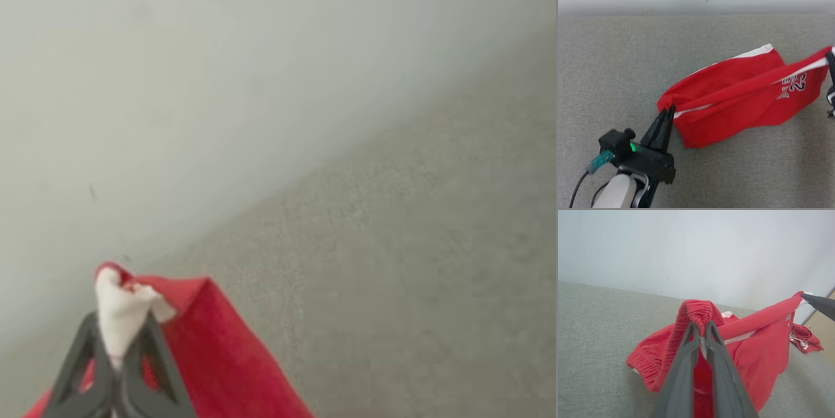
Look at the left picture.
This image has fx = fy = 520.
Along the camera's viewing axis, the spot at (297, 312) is 252 mm out.
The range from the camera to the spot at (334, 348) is 228 mm.
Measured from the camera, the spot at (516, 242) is 230 mm away.
